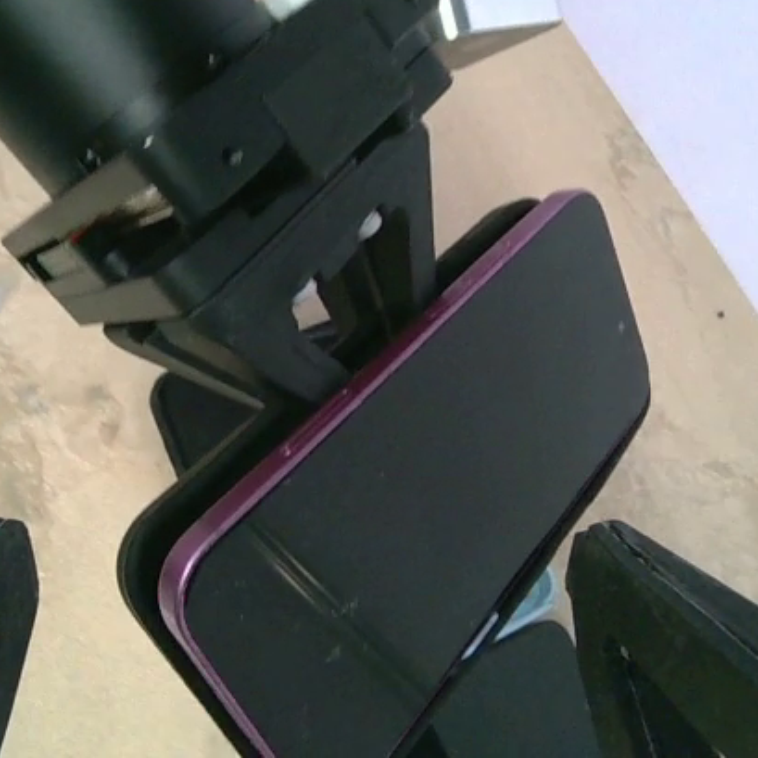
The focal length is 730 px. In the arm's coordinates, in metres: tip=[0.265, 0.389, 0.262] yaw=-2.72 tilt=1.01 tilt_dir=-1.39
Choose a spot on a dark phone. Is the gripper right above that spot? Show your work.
Dark phone: at (328, 592)
Going straight down, the gripper lands at: (230, 595)
Error right in the picture ≈ 0.021 m
Error up in the picture ≈ 0.003 m
Picture right, in the arm's axes = (cos(yaw), sin(yaw)) = (cos(-2.72), sin(-2.72)) = (-0.912, -0.409)
Picture up, in the arm's axes = (-sin(yaw), cos(yaw)) = (0.409, -0.912)
Move = error right × picture right + error up × picture up = 0.021 × (-0.912, -0.409) + 0.003 × (0.409, -0.912) = (-0.018, -0.011) m
Goal = tip + move = (0.265, 0.389) + (-0.018, -0.011) = (0.247, 0.378) m
Distance to move = √((-0.018)² + (-0.011)²) = 0.021 m
Lined up (within 0.02 m)? 0.021 ≥ 0.02, so no
